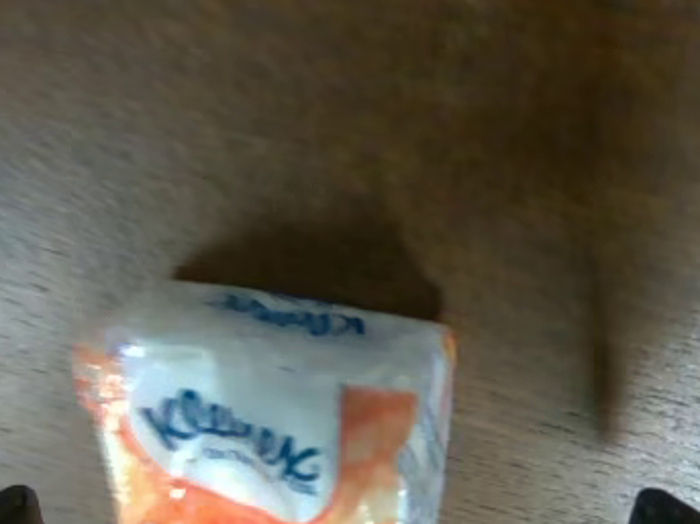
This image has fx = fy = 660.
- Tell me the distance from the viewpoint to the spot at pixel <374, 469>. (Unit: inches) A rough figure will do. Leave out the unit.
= 3
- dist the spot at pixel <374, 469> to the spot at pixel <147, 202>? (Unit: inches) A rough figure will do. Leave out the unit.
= 2
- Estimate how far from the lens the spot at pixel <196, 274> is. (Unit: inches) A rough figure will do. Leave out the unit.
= 4
